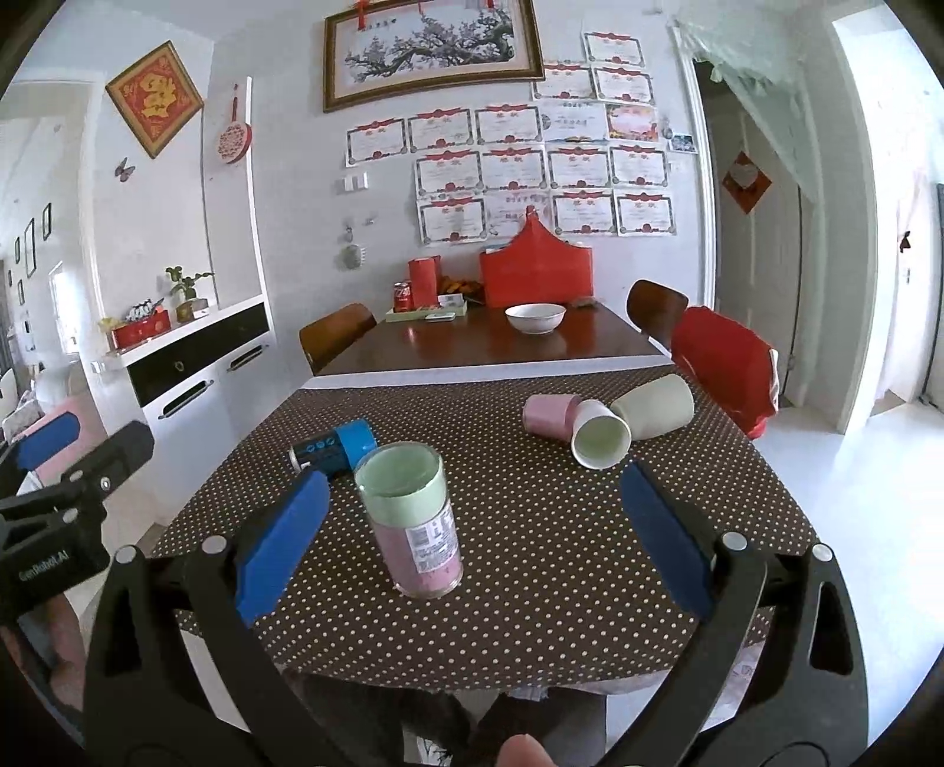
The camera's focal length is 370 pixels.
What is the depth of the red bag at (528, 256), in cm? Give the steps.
Physical span: about 42.2 cm
Edges: (479, 259), (592, 253)
Apparent span = sqrt((592 - 479)^2 + (259 - 253)^2) = 113 px
Depth = focal length * physical span / apparent span = 370 * 42.2 / 113 = 138.2 cm
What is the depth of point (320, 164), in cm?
138.3
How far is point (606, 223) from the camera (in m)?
1.403
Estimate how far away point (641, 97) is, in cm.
116.5
